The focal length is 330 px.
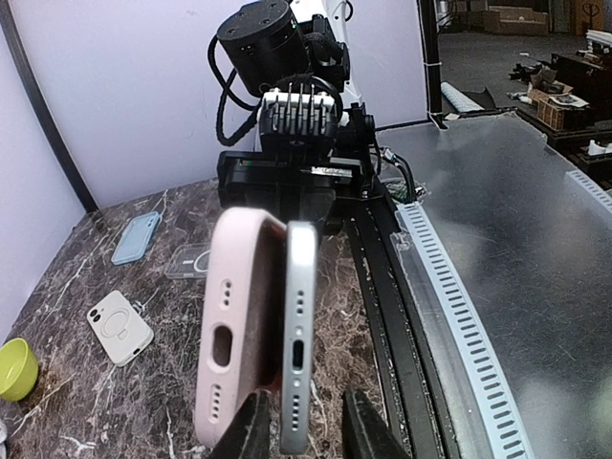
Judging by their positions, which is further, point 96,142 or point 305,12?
point 96,142

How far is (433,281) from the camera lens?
38.6 centimetres

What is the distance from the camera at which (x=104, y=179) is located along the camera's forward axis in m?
0.852

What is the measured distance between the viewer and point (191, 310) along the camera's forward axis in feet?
1.449

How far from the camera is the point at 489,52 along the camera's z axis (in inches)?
158.11

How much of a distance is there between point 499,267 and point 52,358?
2.268ft

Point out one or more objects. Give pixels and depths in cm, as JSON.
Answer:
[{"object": "case", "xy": [239, 306], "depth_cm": 8.3}, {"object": "phone", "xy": [297, 287], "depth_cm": 8.3}]

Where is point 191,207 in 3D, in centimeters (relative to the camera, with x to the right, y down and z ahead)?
(-22.8, -5.1, 67.7)

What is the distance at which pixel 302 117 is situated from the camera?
0.137 metres

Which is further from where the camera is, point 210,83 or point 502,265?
point 210,83

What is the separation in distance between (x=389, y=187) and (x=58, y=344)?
0.642 meters

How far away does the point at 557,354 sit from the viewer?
25.8cm

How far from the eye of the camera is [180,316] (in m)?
0.435

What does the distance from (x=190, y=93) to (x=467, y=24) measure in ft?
20.657

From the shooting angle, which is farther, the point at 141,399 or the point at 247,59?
the point at 141,399

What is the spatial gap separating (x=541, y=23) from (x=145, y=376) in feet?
25.239

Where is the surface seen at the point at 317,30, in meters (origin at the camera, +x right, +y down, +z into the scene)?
(0.019, -0.194, 0.277)

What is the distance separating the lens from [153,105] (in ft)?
2.388
